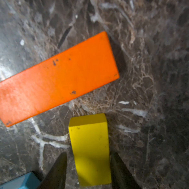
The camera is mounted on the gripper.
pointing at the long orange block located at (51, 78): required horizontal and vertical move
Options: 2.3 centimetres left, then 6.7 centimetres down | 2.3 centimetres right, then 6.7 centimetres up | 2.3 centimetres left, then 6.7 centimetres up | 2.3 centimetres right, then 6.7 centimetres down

2.3 centimetres left, then 6.7 centimetres up

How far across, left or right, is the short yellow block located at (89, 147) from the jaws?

0.2 centimetres right

